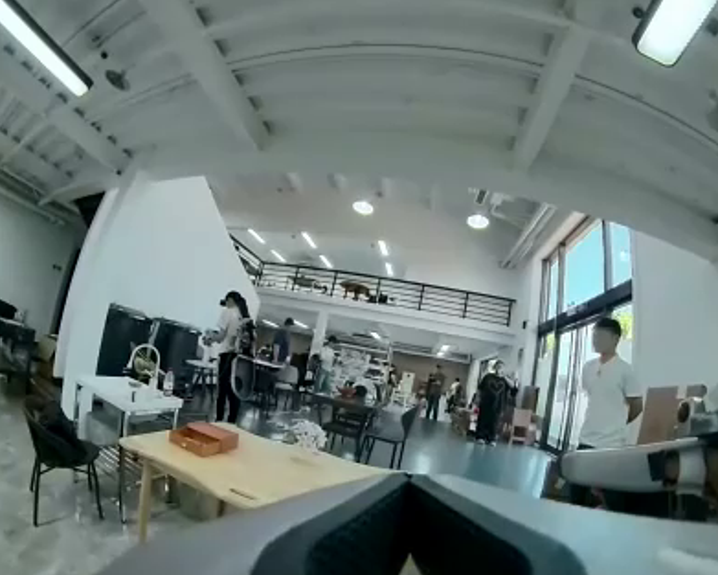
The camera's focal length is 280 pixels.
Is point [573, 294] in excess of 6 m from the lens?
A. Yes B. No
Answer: B
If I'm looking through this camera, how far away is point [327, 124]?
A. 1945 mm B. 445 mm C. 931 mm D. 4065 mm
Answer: A
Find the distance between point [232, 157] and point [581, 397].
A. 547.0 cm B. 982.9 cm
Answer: A
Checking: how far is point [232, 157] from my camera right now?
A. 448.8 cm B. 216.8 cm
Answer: B
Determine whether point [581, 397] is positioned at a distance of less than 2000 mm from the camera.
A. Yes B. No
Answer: B
